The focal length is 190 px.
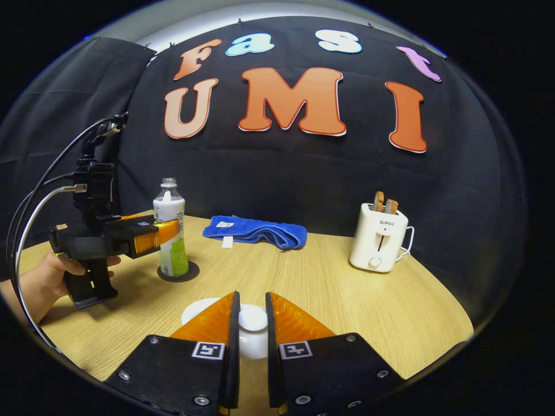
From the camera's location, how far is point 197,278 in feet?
1.013

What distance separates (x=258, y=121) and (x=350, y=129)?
301 mm

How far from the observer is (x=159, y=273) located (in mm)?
293

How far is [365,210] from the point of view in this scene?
0.410 m

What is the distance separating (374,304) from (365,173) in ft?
1.382

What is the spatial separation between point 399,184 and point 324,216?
0.291 metres

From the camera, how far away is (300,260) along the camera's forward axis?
1.462 ft

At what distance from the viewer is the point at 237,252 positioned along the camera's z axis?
458 millimetres

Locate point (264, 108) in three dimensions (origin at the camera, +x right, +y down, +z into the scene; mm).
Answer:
(-31, -383, 539)

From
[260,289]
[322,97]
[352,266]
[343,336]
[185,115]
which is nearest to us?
[343,336]

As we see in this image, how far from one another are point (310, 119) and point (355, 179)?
0.255 m

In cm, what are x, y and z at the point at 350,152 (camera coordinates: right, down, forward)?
(22.9, -19.1, 51.6)

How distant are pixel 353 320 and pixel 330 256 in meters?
0.258

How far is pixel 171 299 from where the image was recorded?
23.0 centimetres

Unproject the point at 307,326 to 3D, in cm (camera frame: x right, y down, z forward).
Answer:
(2.2, 8.3, 9.2)

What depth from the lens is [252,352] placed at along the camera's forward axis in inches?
2.99

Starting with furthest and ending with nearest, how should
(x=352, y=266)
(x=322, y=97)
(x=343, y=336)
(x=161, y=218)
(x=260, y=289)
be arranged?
(x=322, y=97) → (x=352, y=266) → (x=260, y=289) → (x=161, y=218) → (x=343, y=336)

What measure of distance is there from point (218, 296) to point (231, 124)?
1.952 feet

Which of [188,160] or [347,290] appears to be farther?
[188,160]

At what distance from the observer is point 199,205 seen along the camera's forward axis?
0.684 metres

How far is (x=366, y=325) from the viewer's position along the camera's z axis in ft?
0.664

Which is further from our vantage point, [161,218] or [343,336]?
[161,218]

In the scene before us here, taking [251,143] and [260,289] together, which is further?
[251,143]
